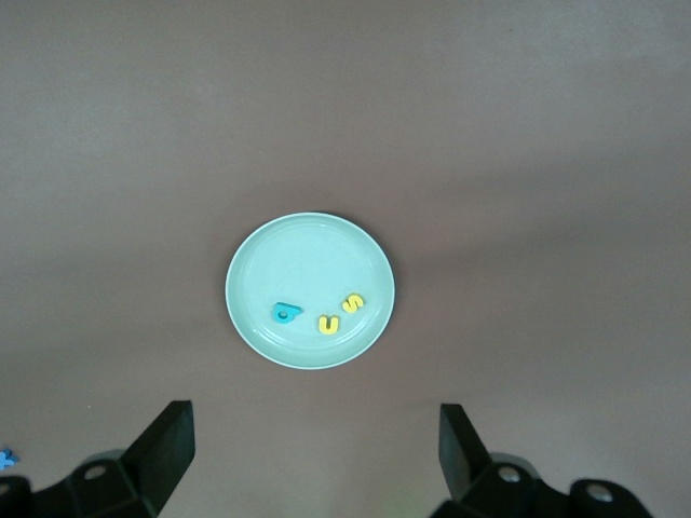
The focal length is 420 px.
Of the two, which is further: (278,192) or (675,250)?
(675,250)

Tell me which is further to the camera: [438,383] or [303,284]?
[438,383]

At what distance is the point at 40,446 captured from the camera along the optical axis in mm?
561

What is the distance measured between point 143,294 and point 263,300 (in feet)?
0.483

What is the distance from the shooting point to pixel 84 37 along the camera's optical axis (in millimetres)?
422

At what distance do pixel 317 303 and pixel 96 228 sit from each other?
0.273m

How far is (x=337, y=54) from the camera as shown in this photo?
0.440 meters

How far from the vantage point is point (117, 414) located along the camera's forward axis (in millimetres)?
554

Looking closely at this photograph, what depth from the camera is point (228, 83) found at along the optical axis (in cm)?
44.3

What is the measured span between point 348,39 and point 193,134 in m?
0.195

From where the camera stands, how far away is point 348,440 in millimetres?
587

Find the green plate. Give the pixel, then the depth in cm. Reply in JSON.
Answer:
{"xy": [313, 254], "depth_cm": 50.2}

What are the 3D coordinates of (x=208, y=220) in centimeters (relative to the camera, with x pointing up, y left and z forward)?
(4.7, 16.2, 48.5)

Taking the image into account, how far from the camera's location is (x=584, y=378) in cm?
57.8

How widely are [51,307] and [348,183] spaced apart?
0.391 meters

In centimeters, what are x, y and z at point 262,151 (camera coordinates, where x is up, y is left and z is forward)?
(12.2, 9.5, 46.6)

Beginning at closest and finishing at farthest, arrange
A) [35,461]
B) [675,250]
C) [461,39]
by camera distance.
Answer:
1. [461,39]
2. [675,250]
3. [35,461]

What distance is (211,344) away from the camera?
532 millimetres
